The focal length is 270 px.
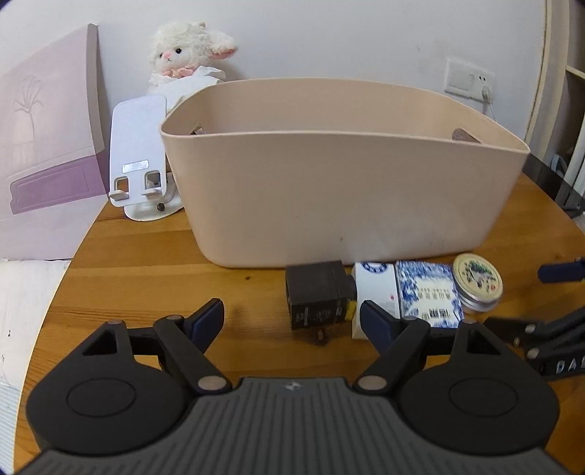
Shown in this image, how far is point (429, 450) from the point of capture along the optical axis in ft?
0.115

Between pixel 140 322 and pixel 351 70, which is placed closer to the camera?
pixel 140 322

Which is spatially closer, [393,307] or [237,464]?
[237,464]

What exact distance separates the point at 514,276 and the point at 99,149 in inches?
28.22

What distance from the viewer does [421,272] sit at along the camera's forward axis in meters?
0.188

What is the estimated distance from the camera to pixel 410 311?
166 mm

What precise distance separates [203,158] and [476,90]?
73.1cm

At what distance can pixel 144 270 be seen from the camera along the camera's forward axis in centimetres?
21.9

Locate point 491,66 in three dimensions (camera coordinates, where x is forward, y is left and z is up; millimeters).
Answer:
(466, -525, 457)

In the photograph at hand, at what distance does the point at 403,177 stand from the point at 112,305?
24.1 centimetres

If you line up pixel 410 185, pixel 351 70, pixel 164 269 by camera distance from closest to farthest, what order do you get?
pixel 410 185, pixel 164 269, pixel 351 70

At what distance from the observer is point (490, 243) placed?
0.802 feet

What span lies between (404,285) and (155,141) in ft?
0.861

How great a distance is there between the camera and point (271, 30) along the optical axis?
421 mm

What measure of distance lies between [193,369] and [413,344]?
68mm

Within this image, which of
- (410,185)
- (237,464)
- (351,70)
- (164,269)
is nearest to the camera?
(237,464)

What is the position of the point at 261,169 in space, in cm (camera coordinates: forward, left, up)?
(14.5, 1.7, 3.7)

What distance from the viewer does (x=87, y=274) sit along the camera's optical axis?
0.212 m

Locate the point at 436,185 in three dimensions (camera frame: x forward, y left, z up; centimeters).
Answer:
(15.7, -9.2, 3.4)

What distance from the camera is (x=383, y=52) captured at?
46.5 cm

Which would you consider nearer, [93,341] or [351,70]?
[93,341]

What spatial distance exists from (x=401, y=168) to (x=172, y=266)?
0.198 meters

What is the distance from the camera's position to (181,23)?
1.059 ft
